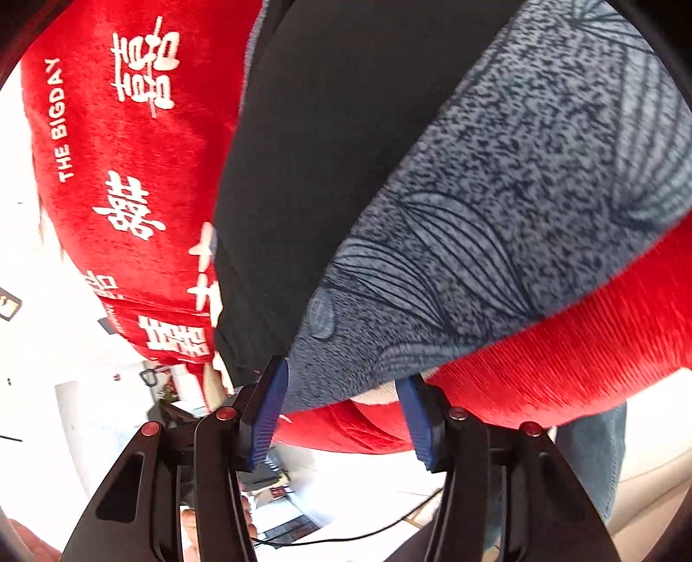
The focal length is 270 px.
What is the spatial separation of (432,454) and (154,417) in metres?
0.309

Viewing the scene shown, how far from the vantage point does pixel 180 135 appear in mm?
338

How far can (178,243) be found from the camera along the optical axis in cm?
56.7

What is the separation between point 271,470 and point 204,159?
3.766 meters

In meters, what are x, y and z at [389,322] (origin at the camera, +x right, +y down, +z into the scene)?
(0.016, 0.009, 0.083)

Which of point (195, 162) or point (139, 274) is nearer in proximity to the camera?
point (195, 162)

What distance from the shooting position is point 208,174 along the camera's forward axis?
1.430ft

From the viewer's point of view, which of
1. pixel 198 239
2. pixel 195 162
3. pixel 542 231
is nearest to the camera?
pixel 542 231

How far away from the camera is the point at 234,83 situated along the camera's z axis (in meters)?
0.296

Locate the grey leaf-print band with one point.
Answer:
(497, 224)

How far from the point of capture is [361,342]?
0.333ft

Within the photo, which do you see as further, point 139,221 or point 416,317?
point 139,221

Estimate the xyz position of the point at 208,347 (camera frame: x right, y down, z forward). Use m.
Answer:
(-0.676, 0.284, 1.241)

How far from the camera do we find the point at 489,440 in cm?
6.0

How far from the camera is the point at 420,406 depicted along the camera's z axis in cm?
7.9

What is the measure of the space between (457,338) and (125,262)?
85.1 cm

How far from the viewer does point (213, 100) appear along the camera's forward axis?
305 millimetres
